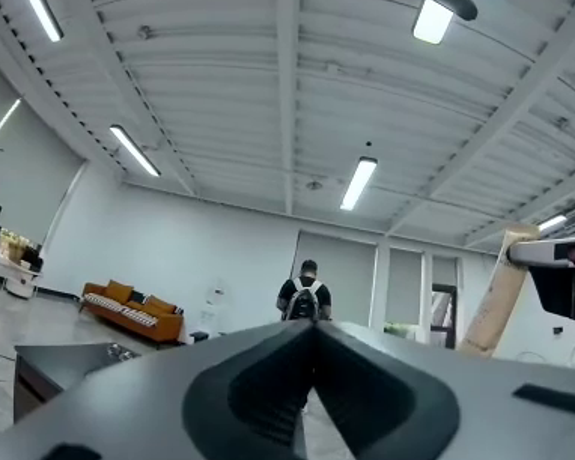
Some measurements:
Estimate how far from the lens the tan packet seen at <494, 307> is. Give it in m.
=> 0.21 meters
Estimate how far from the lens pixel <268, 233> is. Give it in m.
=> 4.17 meters
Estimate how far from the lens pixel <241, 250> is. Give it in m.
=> 4.05 meters
